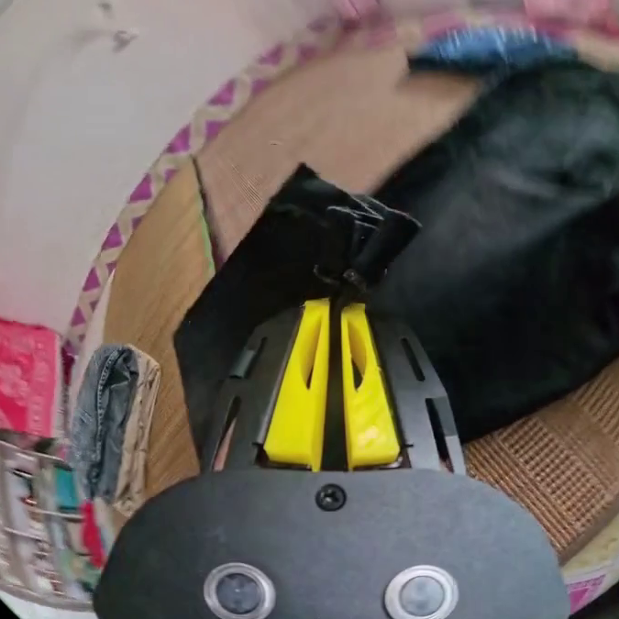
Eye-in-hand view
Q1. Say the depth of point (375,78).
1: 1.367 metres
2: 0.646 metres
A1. 2

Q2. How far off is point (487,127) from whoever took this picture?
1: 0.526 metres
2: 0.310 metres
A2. 2

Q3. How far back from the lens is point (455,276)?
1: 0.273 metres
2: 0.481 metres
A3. 1

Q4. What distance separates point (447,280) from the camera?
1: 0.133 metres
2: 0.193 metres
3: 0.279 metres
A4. 3

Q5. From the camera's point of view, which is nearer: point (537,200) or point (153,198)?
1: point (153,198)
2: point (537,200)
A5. 2

